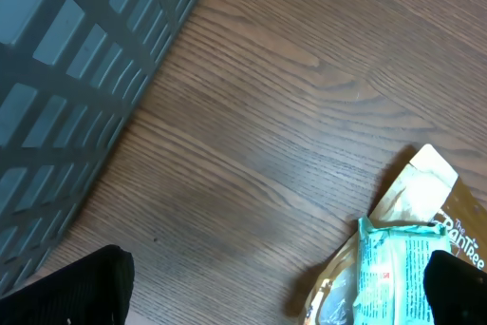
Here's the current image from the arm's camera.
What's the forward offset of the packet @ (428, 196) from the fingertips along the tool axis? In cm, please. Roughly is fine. 15
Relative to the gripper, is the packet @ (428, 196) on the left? Nope.
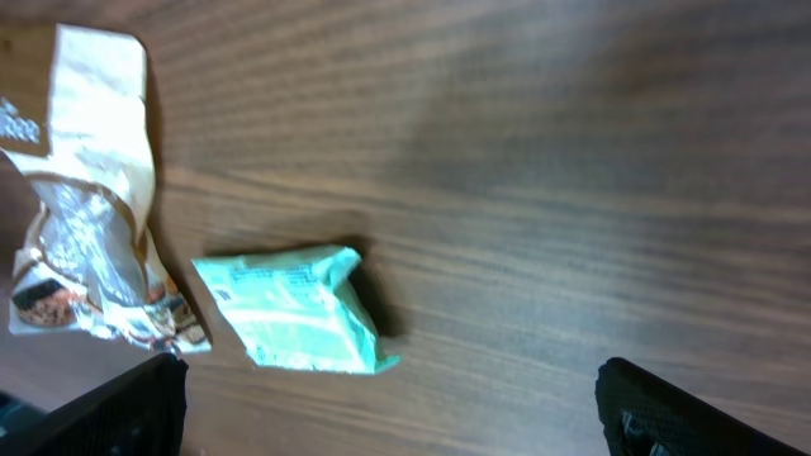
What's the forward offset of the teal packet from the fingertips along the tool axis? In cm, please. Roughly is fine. 10
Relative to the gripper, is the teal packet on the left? Yep.
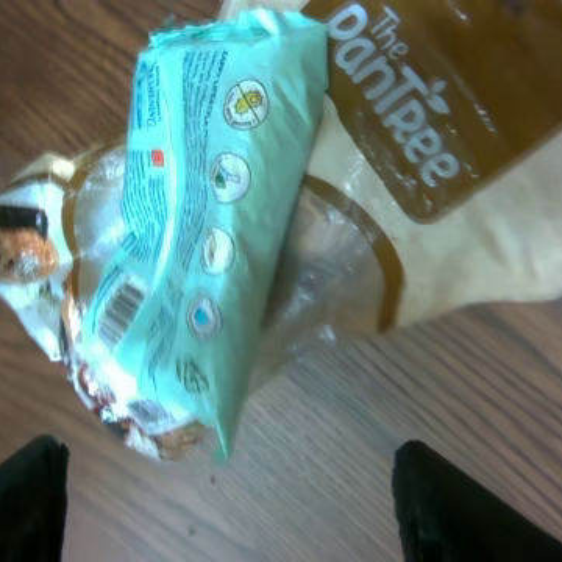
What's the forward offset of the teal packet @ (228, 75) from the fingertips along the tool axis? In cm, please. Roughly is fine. 7
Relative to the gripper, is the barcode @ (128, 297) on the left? Yep.
